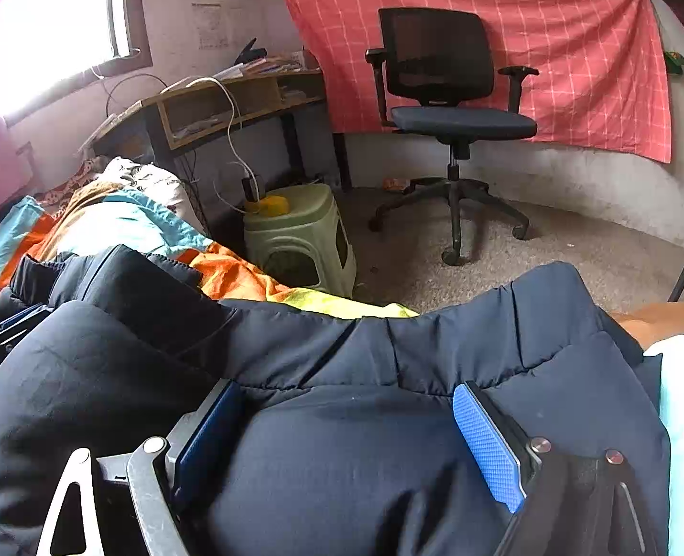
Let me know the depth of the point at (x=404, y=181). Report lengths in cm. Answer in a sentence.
The distance between the lens and the point at (x=404, y=181) is 149.7 centimetres.

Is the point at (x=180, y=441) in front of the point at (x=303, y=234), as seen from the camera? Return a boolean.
true

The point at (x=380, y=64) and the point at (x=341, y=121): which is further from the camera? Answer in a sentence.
Of the point at (x=380, y=64) and the point at (x=341, y=121), the more remote from the camera is the point at (x=341, y=121).

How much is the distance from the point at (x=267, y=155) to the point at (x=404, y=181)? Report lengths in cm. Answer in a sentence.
A straight line from the point at (x=267, y=155) to the point at (x=404, y=181) would be 73.6 centimetres long.

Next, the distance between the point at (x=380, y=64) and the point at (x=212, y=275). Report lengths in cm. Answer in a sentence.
The distance from the point at (x=380, y=64) to the point at (x=212, y=275) is 94.4 centimetres.

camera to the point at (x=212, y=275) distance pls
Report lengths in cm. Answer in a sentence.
Along the camera's viewing axis, the point at (x=212, y=275) is 28.3 centimetres out.

